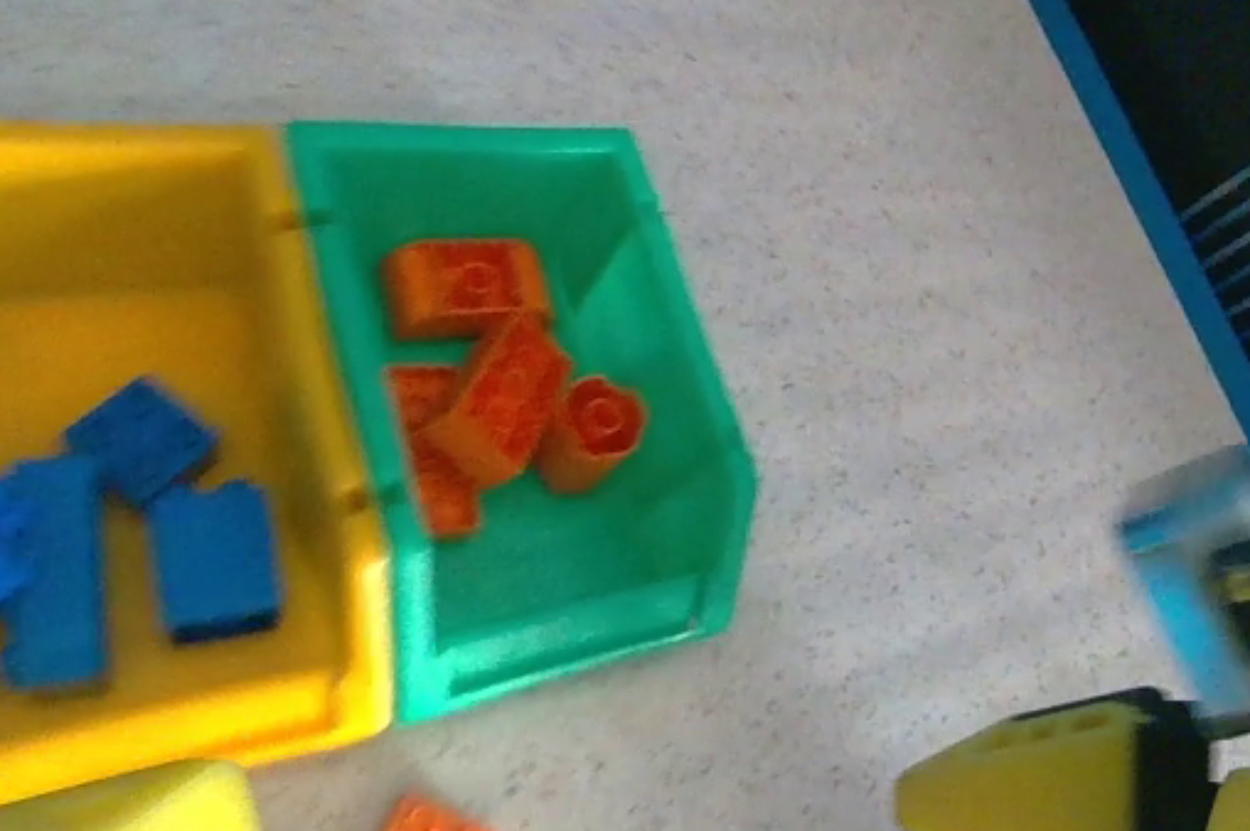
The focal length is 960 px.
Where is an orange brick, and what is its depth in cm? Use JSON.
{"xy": [451, 286], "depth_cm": 35.7}
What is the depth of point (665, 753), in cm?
35.1
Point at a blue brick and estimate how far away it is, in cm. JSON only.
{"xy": [139, 433], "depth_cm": 29.0}
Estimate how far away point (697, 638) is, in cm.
34.0
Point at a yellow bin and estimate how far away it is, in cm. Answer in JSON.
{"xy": [102, 256], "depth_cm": 29.9}
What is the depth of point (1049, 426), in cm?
50.5
